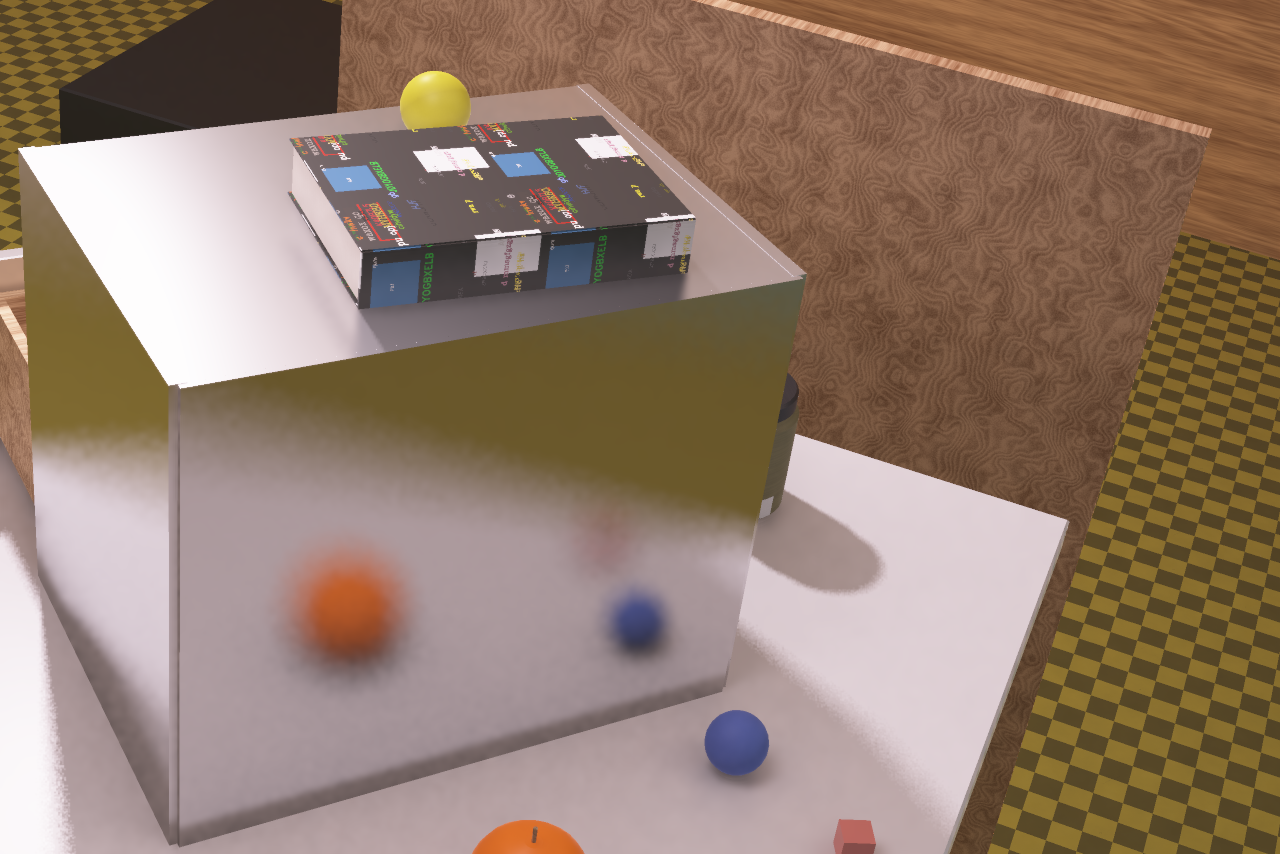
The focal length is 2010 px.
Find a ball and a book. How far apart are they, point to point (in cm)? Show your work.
Ball: pixel (435, 101), depth ~ 119.5 cm
Book: pixel (486, 209), depth ~ 108.7 cm
Gap in the image plane ~ 8.5 cm
Depth gap = 119.5 - 108.7 = 10.8 cm
Distance = sqrt(gap in the image plane**2 + depth gap**2) = sqrt(8.5**2 + 10.8**2) = 13.7 cm
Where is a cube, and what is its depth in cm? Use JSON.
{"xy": [854, 837], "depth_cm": 118.5}
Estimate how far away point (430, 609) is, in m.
1.13
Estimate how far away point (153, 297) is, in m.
1.03
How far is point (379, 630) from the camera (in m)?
1.12
